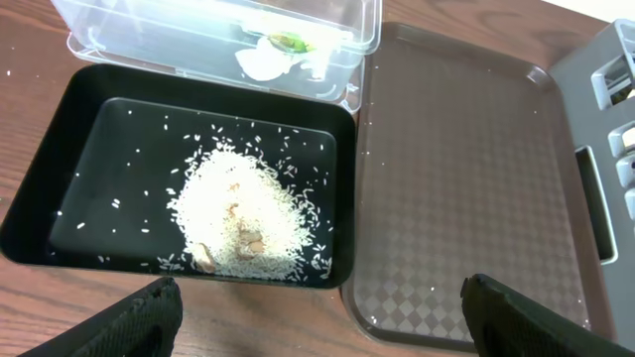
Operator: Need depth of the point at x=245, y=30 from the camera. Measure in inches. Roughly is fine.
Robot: Somewhere near 12 inches.
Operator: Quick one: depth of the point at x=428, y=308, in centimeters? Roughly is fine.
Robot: About 32 centimeters from the camera.
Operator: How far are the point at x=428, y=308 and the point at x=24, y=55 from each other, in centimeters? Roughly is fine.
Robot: ~49 centimeters
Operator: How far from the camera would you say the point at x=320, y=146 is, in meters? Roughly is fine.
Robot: Roughly 0.36 meters.
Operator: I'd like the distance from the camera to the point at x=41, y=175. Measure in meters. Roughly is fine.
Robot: The camera is 0.26 meters from the point at x=41, y=175.
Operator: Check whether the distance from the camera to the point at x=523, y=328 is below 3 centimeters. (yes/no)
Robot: no
